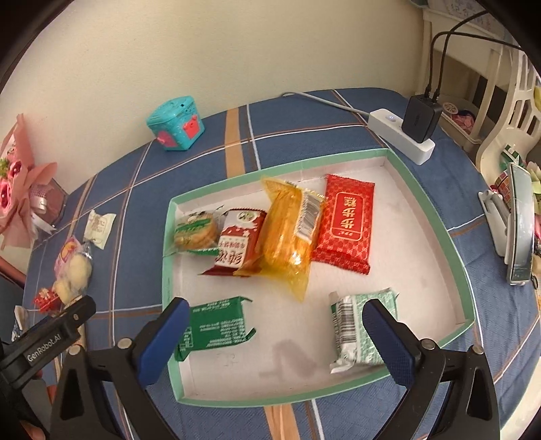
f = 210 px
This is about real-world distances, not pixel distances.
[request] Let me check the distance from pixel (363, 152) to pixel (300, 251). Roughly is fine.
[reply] Approx. 16 centimeters.
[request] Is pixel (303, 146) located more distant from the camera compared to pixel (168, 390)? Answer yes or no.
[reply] Yes.
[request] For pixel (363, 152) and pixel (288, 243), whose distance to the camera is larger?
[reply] Pixel (363, 152).
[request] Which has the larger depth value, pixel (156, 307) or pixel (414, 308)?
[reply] Pixel (156, 307).
